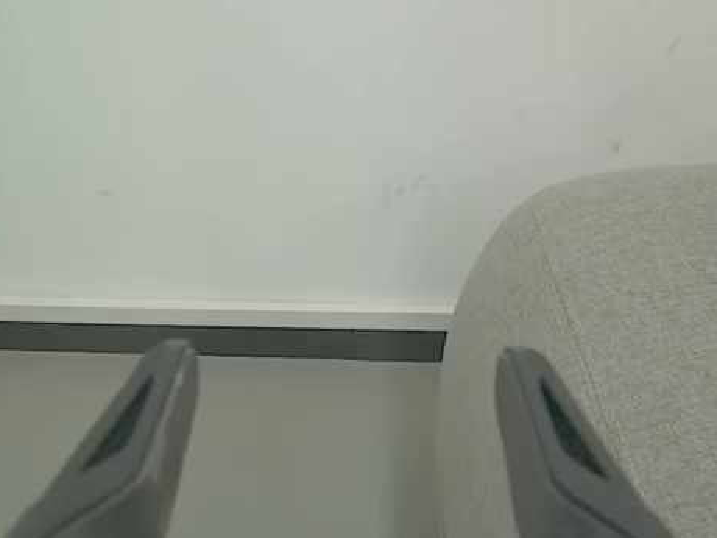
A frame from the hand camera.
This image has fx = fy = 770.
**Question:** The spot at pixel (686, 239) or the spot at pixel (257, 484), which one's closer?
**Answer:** spot at pixel (686, 239)

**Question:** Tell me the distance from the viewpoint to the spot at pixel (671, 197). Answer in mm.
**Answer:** 420

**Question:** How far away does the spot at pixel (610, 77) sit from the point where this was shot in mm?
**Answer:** 675

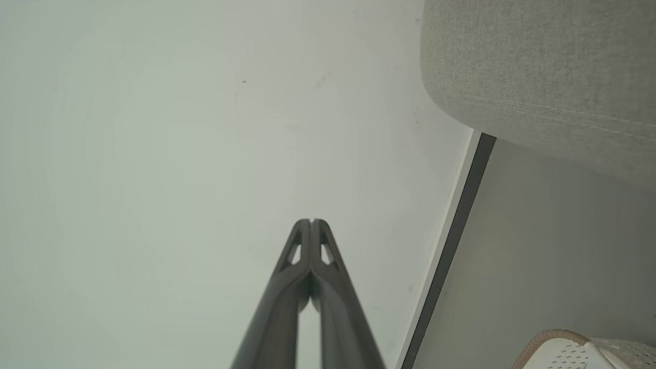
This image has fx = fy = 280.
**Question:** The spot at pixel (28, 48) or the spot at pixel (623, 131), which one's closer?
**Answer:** spot at pixel (623, 131)

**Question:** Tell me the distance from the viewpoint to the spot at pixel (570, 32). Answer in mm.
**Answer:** 168

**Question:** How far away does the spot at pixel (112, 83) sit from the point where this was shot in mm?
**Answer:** 562

